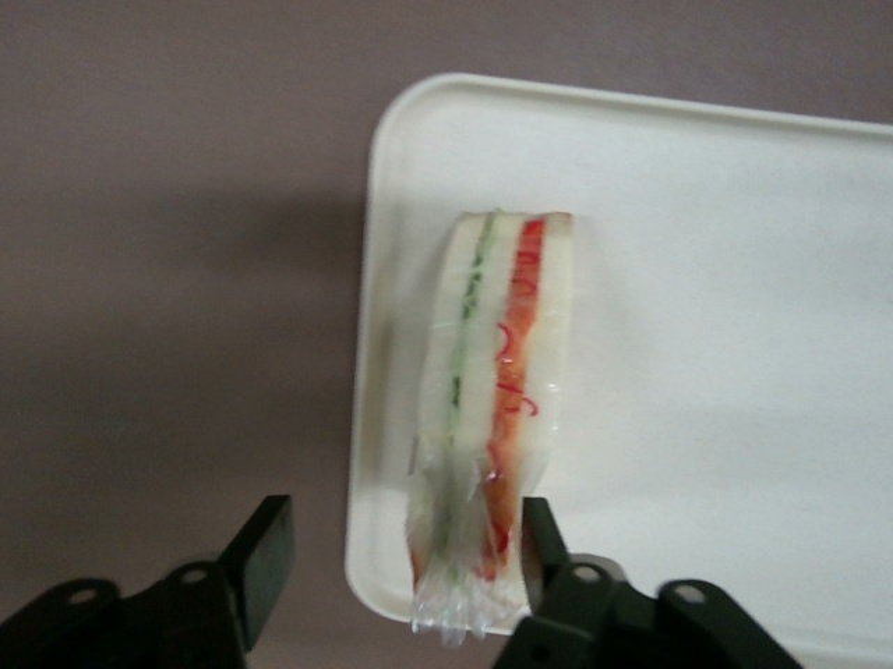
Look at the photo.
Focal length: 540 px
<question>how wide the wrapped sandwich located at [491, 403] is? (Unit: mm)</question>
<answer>approx. 44 mm</answer>
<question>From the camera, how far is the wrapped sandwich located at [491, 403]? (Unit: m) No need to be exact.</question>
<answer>approx. 0.17 m</answer>
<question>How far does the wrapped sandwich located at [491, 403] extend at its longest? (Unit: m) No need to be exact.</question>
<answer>approx. 0.15 m</answer>
